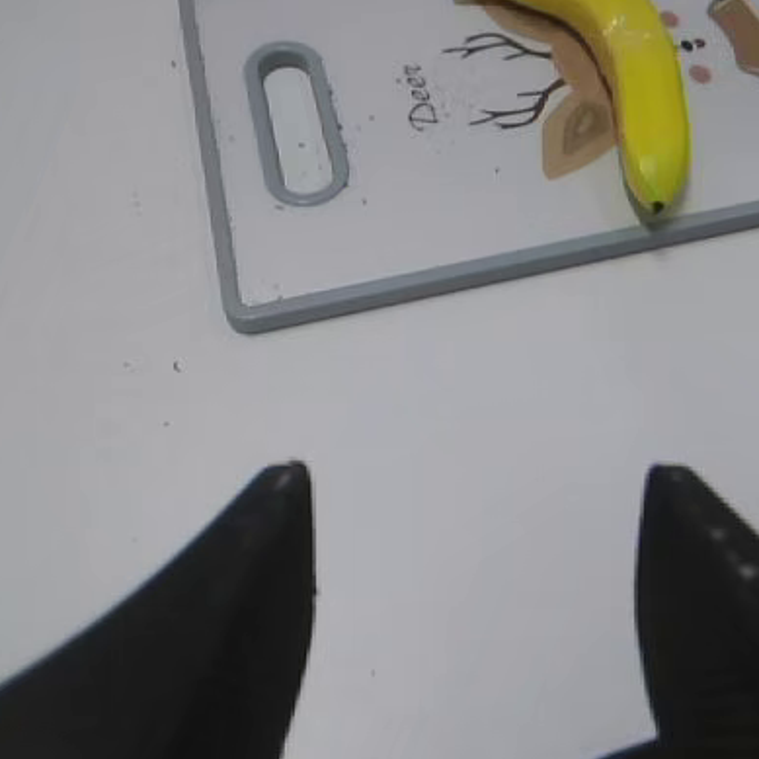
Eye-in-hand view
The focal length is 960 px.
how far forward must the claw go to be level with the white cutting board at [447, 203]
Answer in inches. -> 12.7 in
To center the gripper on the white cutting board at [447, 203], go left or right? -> left
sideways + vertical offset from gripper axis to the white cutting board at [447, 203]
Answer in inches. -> 0.4 in to the left / 1.9 in down
